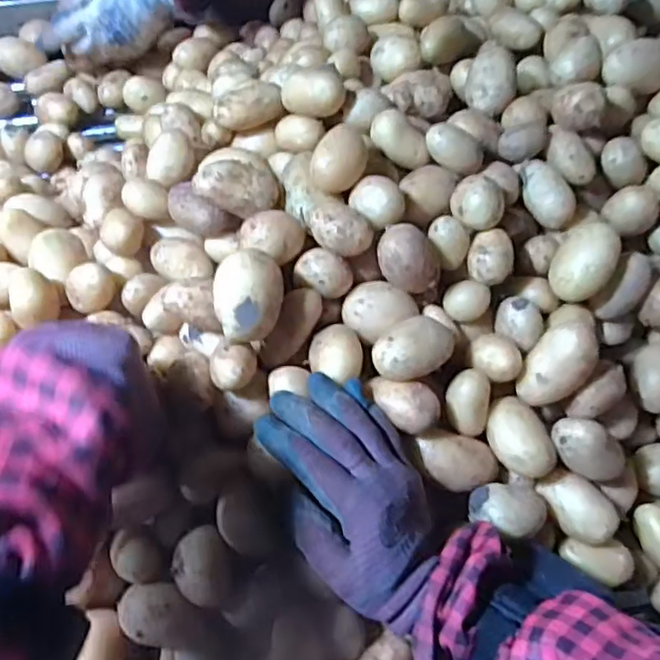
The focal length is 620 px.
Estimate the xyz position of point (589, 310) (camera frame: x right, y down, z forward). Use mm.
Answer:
(200, -15, 494)

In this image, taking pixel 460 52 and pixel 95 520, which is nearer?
pixel 95 520

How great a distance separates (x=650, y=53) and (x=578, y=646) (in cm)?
46.9

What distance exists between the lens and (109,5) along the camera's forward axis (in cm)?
64.9

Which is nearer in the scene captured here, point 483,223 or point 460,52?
point 483,223

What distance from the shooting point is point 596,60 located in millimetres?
545

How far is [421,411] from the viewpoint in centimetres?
43.1

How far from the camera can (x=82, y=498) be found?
27.5 centimetres

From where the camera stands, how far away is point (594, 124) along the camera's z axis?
50.6cm

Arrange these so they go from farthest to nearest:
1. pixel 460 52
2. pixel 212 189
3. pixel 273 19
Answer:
pixel 273 19 > pixel 460 52 > pixel 212 189

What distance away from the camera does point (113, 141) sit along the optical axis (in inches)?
27.84

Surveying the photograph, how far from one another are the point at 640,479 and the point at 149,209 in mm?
445

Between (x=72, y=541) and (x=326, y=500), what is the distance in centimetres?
16.1

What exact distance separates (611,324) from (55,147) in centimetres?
57.2

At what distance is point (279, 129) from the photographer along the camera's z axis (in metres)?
0.54

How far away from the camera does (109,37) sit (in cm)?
66.8

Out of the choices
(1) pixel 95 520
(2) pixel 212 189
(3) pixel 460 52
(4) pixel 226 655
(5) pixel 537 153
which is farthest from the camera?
(3) pixel 460 52

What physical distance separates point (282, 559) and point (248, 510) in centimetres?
3.9

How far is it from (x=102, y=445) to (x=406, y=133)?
1.122 feet

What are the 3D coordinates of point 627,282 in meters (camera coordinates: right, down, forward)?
(0.219, -0.036, 0.474)

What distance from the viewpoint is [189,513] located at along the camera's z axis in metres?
0.42

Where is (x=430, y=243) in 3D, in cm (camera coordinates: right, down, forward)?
(7.6, -6.6, 47.6)

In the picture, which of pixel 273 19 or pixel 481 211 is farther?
pixel 273 19
